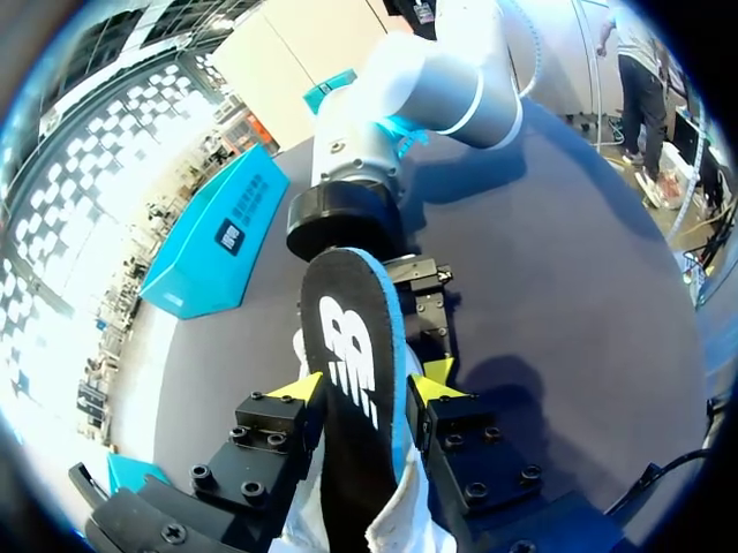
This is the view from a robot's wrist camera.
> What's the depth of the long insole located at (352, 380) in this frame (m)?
0.101
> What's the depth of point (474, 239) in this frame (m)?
0.246
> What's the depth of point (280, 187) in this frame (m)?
0.535
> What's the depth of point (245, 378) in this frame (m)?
0.292
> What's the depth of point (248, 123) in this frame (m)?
3.001
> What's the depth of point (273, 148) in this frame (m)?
3.494
